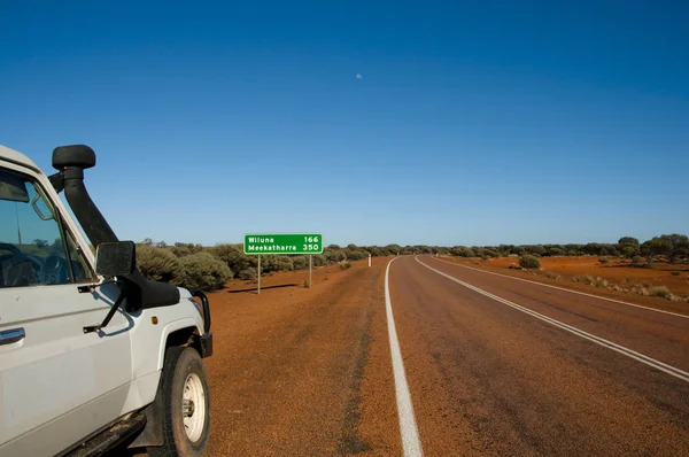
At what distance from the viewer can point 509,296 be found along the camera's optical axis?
58.6 feet

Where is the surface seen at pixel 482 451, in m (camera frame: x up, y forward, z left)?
(-2.13, 4.23, -1.32)

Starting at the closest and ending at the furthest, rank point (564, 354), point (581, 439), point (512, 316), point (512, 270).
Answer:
point (581, 439), point (564, 354), point (512, 316), point (512, 270)

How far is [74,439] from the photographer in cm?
267

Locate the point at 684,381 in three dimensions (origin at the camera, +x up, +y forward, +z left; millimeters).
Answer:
(-2254, 6527, -5007)

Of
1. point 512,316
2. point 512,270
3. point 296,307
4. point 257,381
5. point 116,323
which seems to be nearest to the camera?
point 116,323

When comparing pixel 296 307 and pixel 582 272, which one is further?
pixel 582 272

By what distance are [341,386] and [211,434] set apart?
2.08 m

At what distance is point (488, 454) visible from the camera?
4188 mm

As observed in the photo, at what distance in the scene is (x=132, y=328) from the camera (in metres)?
3.36

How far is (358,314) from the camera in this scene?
13094mm

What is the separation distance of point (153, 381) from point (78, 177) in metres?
1.74

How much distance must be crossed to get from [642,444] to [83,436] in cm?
493

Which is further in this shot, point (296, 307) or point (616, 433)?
point (296, 307)

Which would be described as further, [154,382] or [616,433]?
[616,433]

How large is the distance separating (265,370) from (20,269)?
15.5ft

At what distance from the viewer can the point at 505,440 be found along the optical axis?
176 inches

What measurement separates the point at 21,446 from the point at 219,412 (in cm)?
313

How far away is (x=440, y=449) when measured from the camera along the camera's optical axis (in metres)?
4.26

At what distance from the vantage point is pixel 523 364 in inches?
292

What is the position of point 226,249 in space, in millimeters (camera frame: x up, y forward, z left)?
(-1579, 33000, 8750)

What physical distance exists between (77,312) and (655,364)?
8.53 meters

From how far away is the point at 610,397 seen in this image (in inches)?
227
